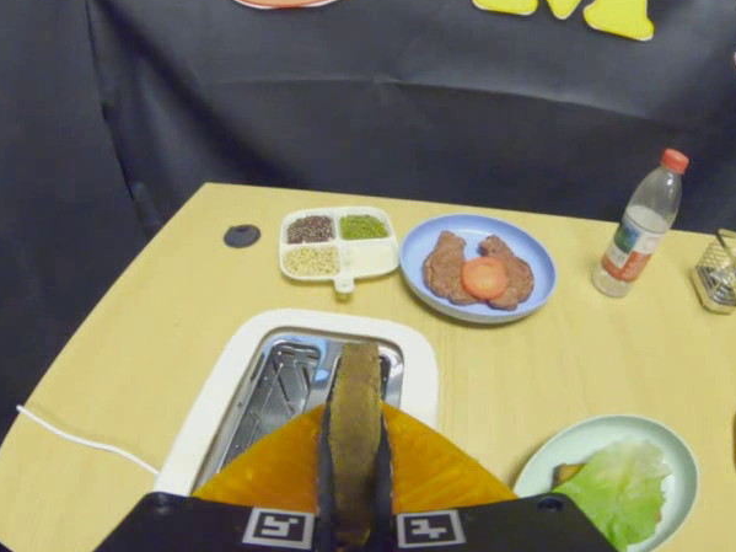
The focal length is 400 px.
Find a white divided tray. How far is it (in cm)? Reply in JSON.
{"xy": [342, 247], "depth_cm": 51.2}
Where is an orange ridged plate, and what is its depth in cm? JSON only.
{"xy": [424, 473], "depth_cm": 8.9}
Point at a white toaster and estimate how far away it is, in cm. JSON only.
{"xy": [215, 400], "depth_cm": 16.6}
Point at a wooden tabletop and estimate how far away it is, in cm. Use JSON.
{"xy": [547, 363], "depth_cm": 37.4}
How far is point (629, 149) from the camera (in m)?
0.646
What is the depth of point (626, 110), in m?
0.603
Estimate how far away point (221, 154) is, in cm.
74.3
